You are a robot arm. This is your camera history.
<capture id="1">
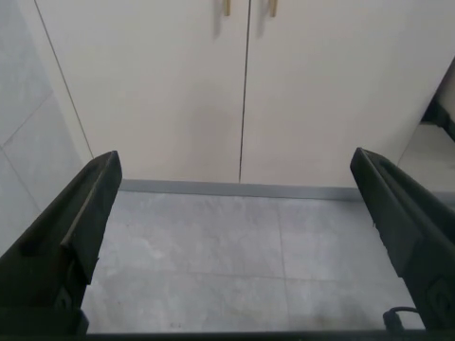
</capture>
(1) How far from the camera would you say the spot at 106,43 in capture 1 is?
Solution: About 64.8 cm
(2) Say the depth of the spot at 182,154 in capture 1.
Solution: About 85.5 cm
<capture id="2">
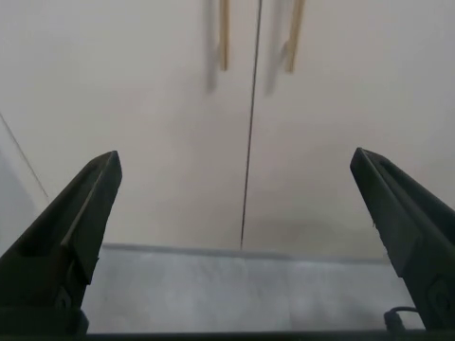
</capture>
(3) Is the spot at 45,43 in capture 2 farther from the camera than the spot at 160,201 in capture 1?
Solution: Nope
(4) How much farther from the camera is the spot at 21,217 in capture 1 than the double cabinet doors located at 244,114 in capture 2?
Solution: 14.5 cm
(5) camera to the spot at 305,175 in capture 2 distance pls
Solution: About 56.4 cm
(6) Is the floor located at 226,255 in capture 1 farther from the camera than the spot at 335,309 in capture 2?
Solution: Yep
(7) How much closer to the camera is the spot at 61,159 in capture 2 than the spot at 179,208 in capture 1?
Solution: 44.5 cm
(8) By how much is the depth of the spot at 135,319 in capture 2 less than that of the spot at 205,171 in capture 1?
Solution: 16.7 cm
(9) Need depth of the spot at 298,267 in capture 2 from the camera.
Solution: About 84.3 cm
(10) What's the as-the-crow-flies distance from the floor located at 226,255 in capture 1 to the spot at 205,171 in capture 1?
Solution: About 24.7 cm
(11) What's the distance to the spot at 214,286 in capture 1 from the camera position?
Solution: About 80.4 cm
